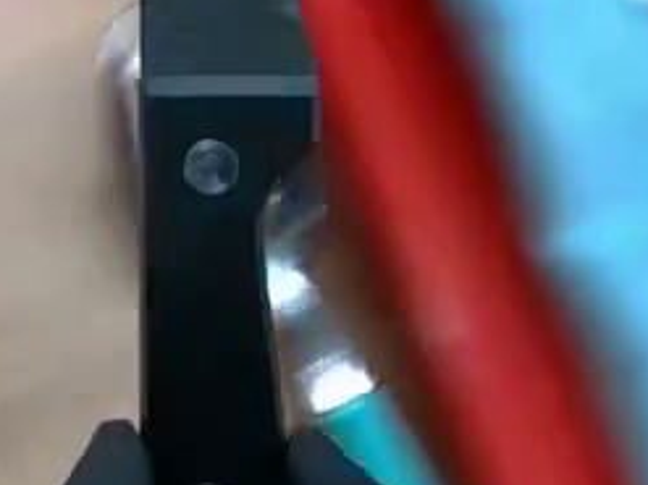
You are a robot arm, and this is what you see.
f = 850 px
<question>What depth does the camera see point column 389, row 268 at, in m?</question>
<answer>0.169 m or so.</answer>
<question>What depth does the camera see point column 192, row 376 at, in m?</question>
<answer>0.091 m or so.</answer>
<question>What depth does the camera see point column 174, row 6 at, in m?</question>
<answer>0.094 m or so.</answer>
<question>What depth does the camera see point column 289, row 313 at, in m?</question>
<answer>0.168 m or so.</answer>
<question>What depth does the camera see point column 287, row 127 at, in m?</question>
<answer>0.092 m or so.</answer>
